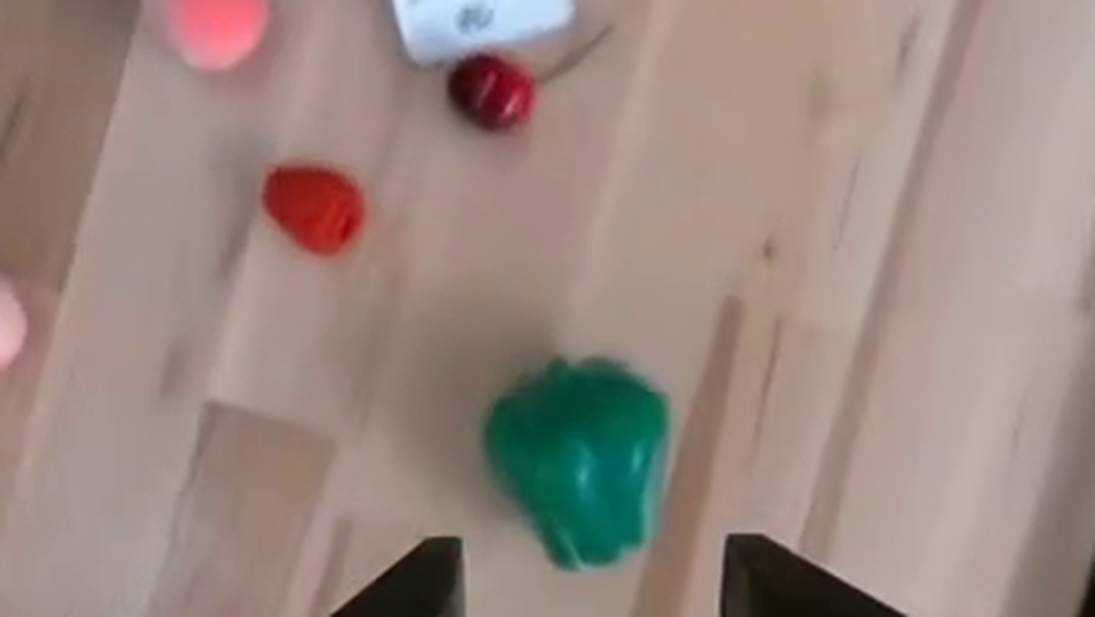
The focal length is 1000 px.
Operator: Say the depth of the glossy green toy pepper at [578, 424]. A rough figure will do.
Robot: 0.25 m
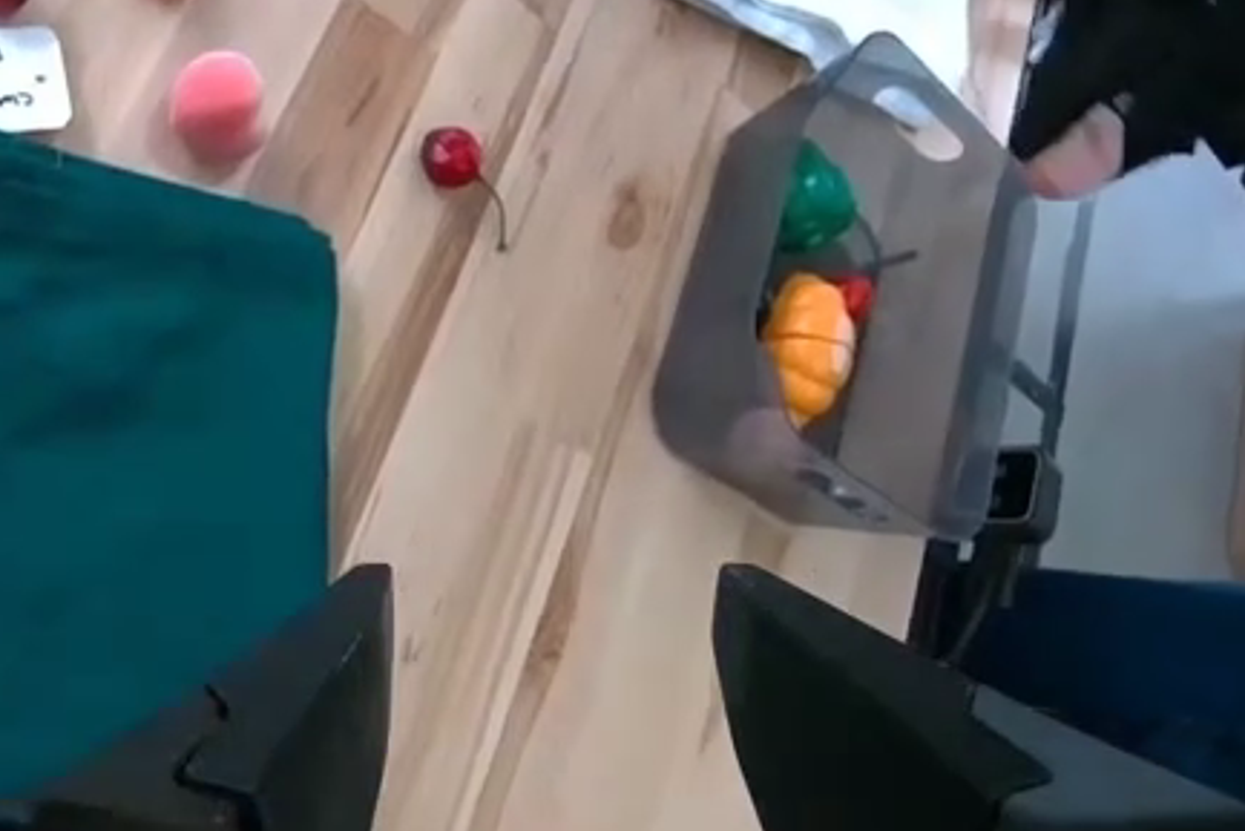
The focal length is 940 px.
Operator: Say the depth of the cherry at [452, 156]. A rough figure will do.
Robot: 0.36 m
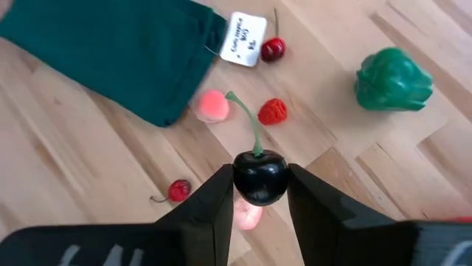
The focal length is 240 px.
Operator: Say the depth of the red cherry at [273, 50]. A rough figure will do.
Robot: 0.21 m
